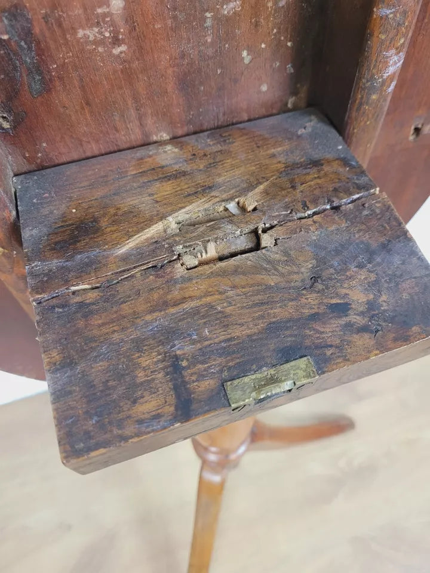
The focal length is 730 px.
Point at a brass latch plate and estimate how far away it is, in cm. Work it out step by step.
Location: (269, 382)
Opposite edges: (229, 397), (313, 367)
Apparent size = √((313 − 229)² + (397 − 367)²) = 89 px
Real size ≈ 4.8 cm
Depth = focal length × real size / apparent size = 730 × 4.8 / 89 = 39.4 cm
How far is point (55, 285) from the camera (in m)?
0.419
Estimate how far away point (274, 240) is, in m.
0.435
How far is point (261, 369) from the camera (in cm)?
39.3
